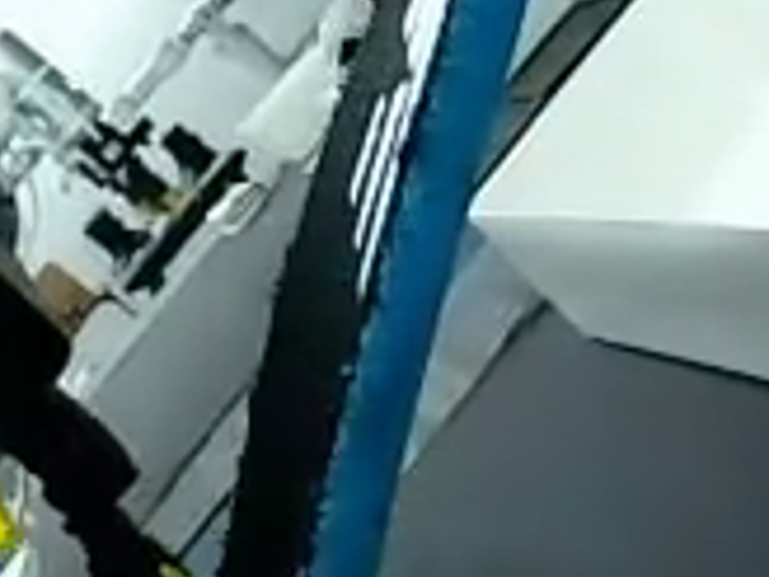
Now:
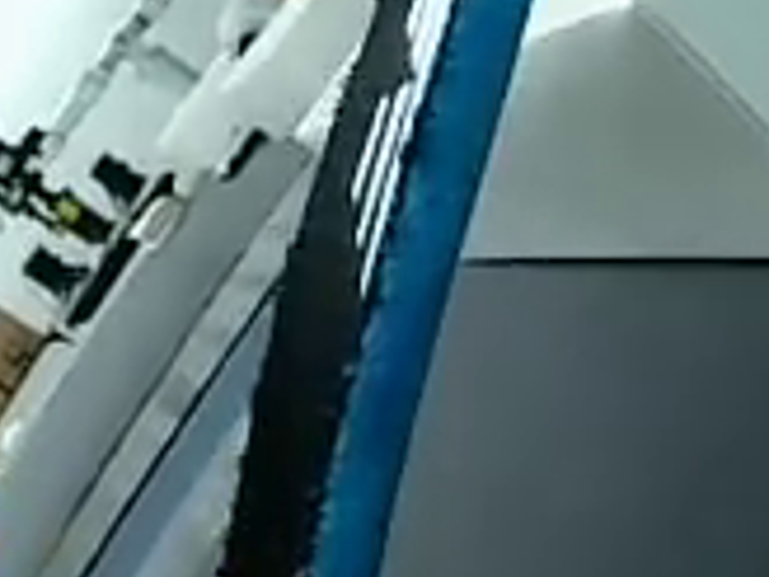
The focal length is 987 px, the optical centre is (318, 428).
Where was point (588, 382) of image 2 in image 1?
[719, 485]
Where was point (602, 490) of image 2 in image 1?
out of view
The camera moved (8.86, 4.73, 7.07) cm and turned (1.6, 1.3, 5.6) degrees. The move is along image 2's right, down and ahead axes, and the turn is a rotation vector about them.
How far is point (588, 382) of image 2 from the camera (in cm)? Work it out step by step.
Same point in image 1: (719, 485)
Lens distortion: too large to triangulate
Depth ≈ 45.6 cm
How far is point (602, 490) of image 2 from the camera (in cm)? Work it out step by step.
Same point in image 1: out of view, so can't triangulate
Depth ≈ 40.1 cm
